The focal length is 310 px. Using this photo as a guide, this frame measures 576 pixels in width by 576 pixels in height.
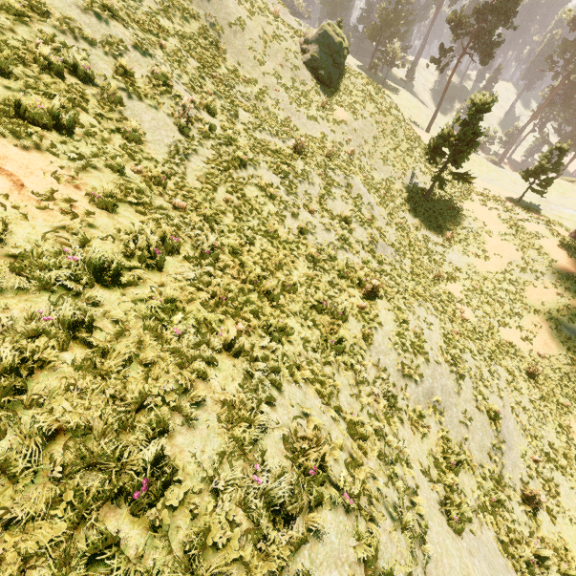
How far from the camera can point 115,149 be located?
7.53m

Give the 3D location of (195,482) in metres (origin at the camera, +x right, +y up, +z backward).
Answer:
(-0.88, -1.86, -2.98)

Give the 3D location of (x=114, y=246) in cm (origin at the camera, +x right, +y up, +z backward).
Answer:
(-292, 70, -522)

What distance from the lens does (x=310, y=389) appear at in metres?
5.83

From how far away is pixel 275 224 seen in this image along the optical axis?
10.0 meters

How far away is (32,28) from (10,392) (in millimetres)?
9991

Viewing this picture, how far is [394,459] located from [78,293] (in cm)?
624

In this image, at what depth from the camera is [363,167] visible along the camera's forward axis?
947 inches

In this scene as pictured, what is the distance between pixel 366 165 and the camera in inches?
972

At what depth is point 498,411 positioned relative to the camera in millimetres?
11366

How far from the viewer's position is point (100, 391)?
10.0 ft

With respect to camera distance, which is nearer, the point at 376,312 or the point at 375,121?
the point at 376,312

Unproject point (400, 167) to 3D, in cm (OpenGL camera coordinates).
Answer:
(1056, 1125, -2809)

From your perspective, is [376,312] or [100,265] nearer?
[100,265]

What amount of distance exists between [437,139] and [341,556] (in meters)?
27.8

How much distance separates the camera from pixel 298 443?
415cm

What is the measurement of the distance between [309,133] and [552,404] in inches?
849

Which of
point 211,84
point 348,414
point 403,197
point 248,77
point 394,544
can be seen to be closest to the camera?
point 394,544

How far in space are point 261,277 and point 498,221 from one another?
2732 centimetres

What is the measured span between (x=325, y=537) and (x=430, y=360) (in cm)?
830

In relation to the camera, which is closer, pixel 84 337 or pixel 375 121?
pixel 84 337

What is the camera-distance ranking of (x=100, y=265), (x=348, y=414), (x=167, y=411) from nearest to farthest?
(x=167, y=411) < (x=100, y=265) < (x=348, y=414)

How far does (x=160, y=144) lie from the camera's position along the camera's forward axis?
363 inches
